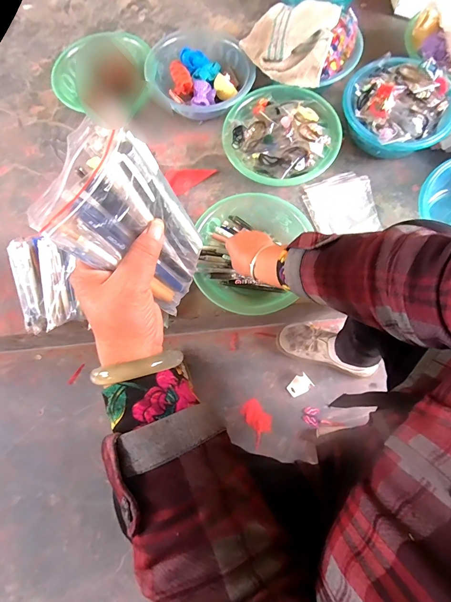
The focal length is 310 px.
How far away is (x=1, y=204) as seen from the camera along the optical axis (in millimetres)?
741

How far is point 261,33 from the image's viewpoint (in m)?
0.693

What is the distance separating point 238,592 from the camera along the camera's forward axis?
0.691 feet

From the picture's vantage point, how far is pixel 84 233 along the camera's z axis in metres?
0.209

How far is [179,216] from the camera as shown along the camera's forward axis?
0.300m

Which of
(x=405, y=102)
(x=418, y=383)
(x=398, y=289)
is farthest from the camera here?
(x=405, y=102)

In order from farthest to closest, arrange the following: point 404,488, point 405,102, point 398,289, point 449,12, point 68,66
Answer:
point 449,12
point 68,66
point 405,102
point 398,289
point 404,488

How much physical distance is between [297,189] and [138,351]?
1.865 feet

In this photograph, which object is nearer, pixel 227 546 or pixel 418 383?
pixel 227 546

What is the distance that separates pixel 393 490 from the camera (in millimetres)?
220

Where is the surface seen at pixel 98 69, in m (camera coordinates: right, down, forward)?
(-0.315, -0.575, 0.784)

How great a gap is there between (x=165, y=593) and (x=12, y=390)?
75.3 centimetres

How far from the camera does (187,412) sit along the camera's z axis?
250 mm

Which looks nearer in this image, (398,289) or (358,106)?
(398,289)

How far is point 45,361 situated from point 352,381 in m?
0.785

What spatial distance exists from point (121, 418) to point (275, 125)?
24.72 inches

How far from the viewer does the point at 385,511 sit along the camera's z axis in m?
0.211

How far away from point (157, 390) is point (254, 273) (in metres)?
0.294

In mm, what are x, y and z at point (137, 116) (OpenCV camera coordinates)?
(-203, -425, 726)

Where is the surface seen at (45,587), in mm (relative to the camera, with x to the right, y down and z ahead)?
(-382, 609, 669)

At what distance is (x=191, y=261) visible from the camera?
324mm

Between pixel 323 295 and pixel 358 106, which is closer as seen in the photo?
pixel 323 295

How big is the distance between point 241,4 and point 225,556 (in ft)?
3.858
